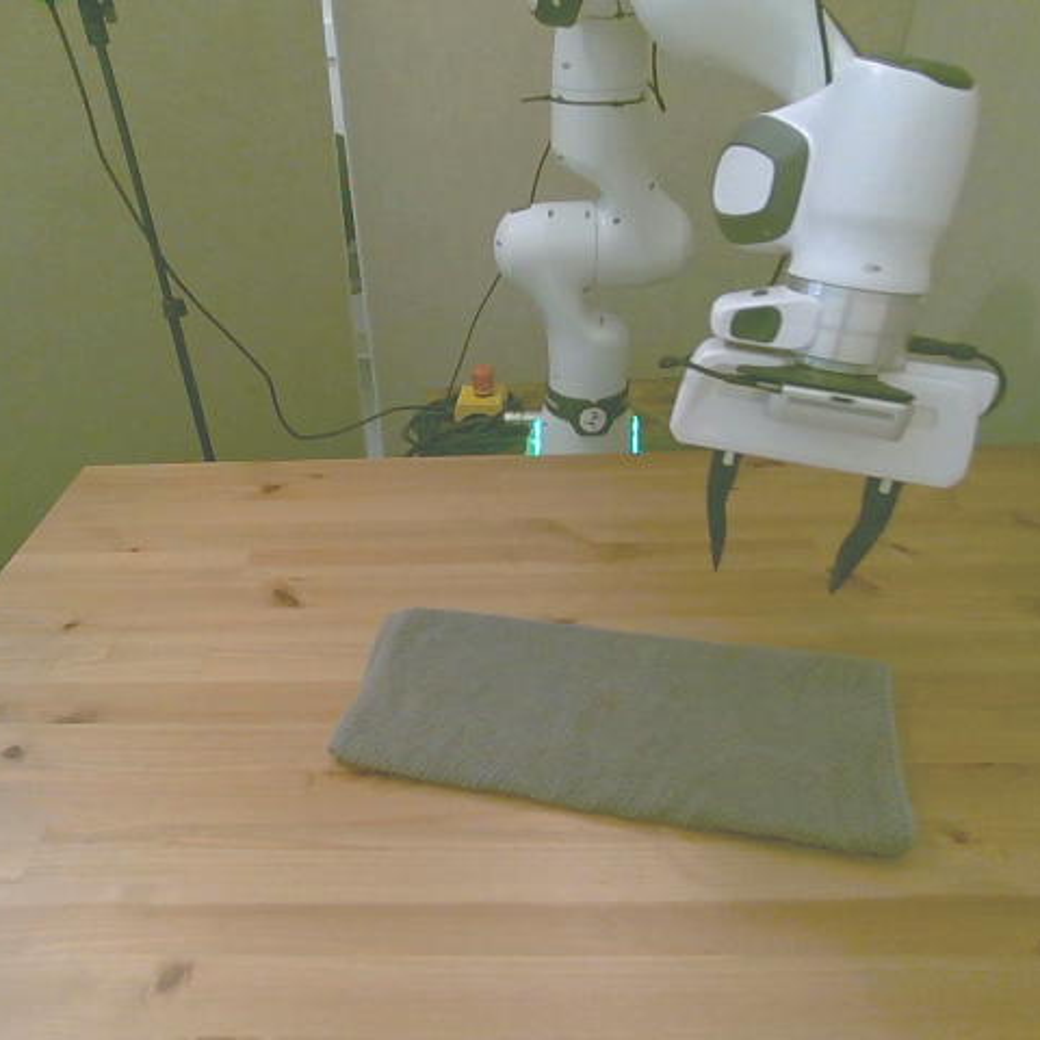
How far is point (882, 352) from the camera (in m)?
0.534
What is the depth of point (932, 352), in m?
0.557
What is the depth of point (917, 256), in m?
0.515
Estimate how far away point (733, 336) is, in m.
0.562
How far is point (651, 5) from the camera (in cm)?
69.0
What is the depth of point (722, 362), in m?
0.580
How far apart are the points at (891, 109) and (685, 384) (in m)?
0.197
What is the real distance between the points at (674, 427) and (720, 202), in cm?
16.3
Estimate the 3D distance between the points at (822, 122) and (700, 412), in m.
0.193
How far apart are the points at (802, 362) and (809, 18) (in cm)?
30.2
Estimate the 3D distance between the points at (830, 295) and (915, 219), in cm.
6.0
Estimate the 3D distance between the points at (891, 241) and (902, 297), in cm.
3.5
